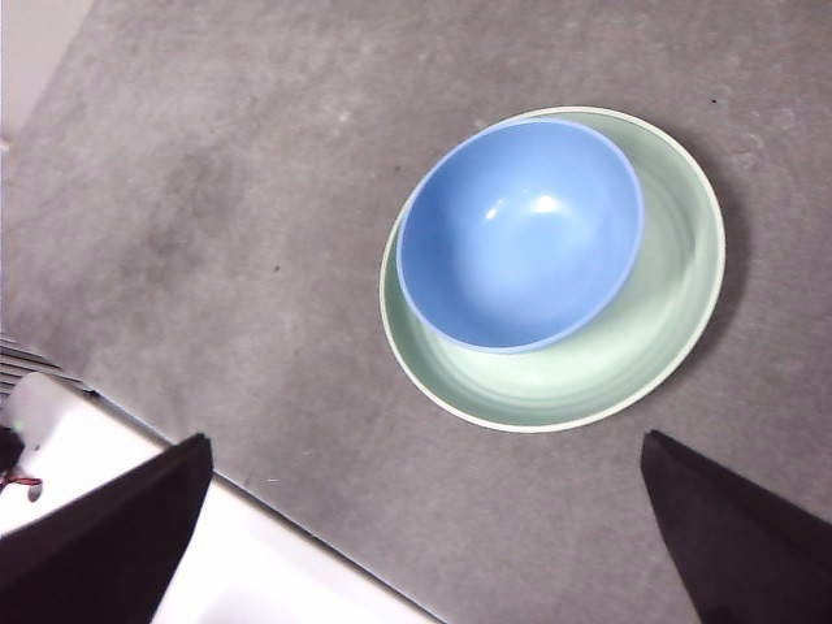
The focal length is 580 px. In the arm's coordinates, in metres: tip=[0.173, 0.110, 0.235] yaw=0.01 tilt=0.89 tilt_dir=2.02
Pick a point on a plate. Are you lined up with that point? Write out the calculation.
Plate: pixel (650, 338)
Where the gripper would land if lowered straight down: (624, 519)
Gap right in the picture ≈ 0.027 m
Gap up in the picture ≈ 0.091 m
Picture right, in the arm's axes = (cos(yaw), sin(yaw)) = (cos(0.01), sin(0.01)) = (1.000, 0.010)
Picture up, in the arm's axes = (-sin(yaw), cos(yaw)) = (-0.010, 1.000)
Move = gap right × picture right + gap up × picture up = 0.027 × (1.000, 0.010) + 0.091 × (-0.010, 1.000) = (0.026, 0.091) m
New position = tip + move = (0.173, 0.110) + (0.026, 0.091) = (0.199, 0.201) m
Length of the move = √(0.026² + 0.091²) = 0.095 m
Lined up (within 0.02 m)? 0.095 ≥ 0.02, so no
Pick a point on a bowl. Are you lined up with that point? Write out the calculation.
Bowl: pixel (520, 233)
Where the gripper would land if lowered straight down: (624, 519)
Gap right in the picture ≈ -0.040 m
Gap up in the picture ≈ 0.171 m
Picture right, in the arm's axes = (cos(yaw), sin(yaw)) = (cos(0.01), sin(0.01)) = (1.000, 0.010)
Picture up, in the arm's axes = (-sin(yaw), cos(yaw)) = (-0.010, 1.000)
Move = gap right × picture right + gap up × picture up = -0.040 × (1.000, 0.010) + 0.171 × (-0.010, 1.000) = (-0.042, 0.171) m
New position = tip + move = (0.173, 0.110) + (-0.042, 0.171) = (0.131, 0.281) m
Length of the move = √((-0.042)² + 0.171²) = 0.176 m
Lined up (within 0.02 m)? 0.176 ≥ 0.02, so no
